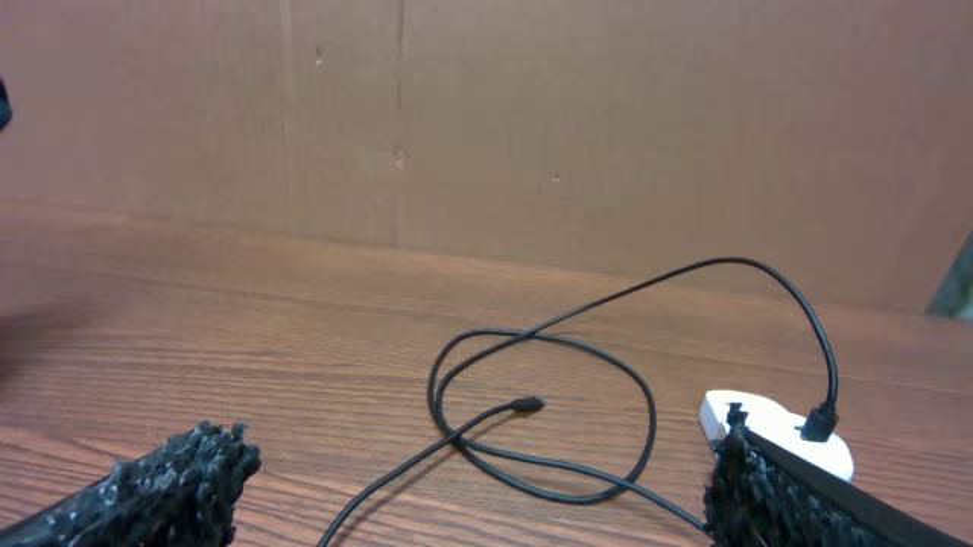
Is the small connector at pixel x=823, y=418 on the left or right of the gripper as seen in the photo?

Right

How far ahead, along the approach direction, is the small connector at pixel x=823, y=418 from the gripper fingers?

15.2cm

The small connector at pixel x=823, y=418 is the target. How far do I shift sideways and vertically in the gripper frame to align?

Right by 19.7cm / down by 12.4cm

